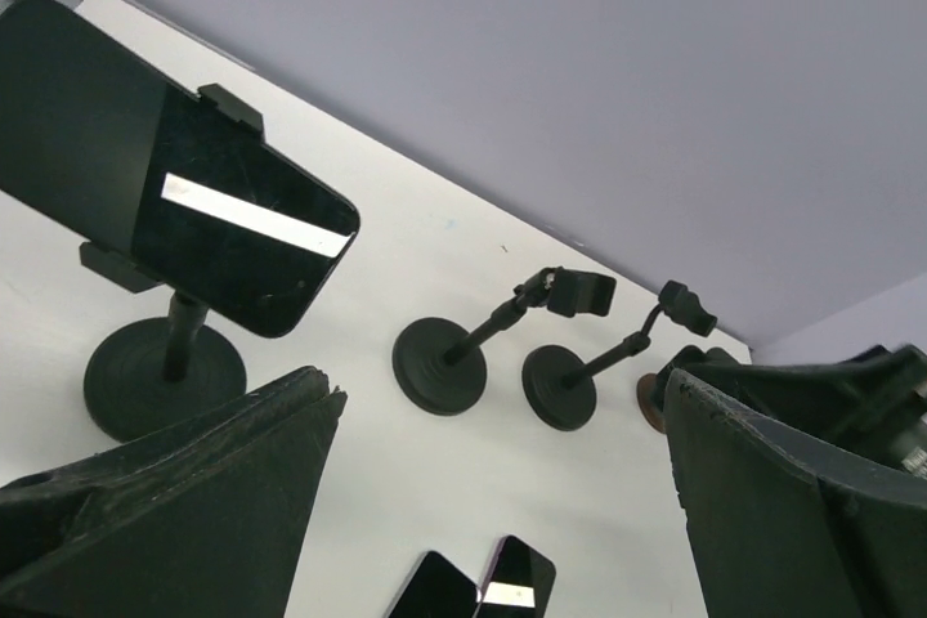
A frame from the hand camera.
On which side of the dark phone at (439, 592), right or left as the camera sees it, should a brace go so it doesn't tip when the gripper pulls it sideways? right
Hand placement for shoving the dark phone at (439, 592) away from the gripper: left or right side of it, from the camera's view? right
